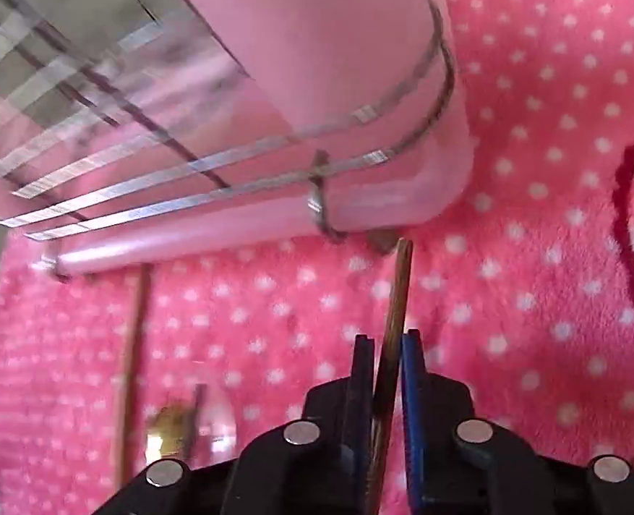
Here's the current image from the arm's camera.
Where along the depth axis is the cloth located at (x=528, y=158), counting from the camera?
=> Approximately 15.6 centimeters
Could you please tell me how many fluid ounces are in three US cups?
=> Three US cups equal 24 US fluid ounces.
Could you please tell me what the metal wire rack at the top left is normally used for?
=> A wire rack like that is normally used for holding or draining items.
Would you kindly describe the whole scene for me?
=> A black gripper is holding a thin brown stick above a soft pink surface with white polka dots. A metal wire rack with a pink tray-like piece is at the top left, and another thin brown stick lies at the left. Near the lower left there is also a small shiny item with gold and clear parts.
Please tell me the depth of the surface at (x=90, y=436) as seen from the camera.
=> Approximately 20.6 centimeters
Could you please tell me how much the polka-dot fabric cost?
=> I'm sorry, but the photo doesn't show what the fabric cost, so I can't tell.
